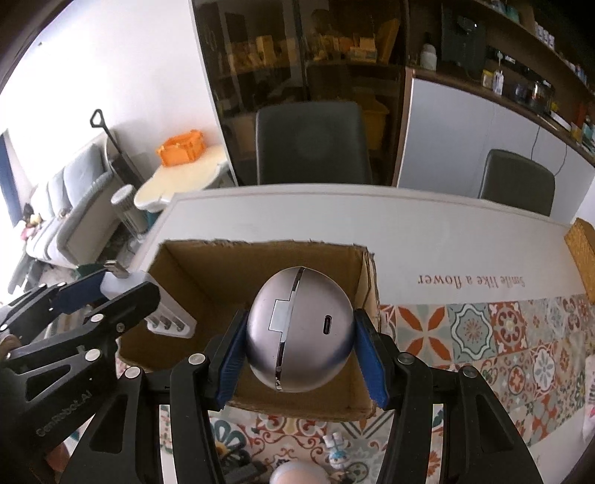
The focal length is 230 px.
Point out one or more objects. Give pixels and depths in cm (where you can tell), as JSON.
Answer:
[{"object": "silver egg-shaped case", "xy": [299, 331], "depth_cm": 9.3}, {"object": "white desk", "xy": [409, 223], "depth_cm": 42.4}, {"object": "patterned tile mat", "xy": [502, 335]}]

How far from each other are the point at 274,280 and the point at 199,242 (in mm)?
152

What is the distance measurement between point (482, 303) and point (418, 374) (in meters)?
0.362

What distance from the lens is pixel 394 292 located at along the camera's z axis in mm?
338

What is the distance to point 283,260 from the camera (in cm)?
22.7

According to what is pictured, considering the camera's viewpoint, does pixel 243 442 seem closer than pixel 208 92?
Yes

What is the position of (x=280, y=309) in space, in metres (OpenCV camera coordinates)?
(-0.009, 0.023, 0.099)

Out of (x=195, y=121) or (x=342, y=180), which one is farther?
(x=195, y=121)

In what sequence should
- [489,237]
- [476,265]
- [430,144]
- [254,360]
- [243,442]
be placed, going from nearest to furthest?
[254,360]
[243,442]
[476,265]
[489,237]
[430,144]

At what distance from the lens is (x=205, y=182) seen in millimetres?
1054

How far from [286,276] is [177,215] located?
0.515 meters

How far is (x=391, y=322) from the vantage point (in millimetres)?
309

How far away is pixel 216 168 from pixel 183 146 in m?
0.311

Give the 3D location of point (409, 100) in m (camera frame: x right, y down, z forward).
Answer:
(0.414, -0.597, 0.656)

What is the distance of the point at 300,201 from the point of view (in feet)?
1.611

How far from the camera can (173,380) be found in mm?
61

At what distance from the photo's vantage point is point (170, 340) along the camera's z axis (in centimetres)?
24.1

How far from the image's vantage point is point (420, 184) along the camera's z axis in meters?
0.921
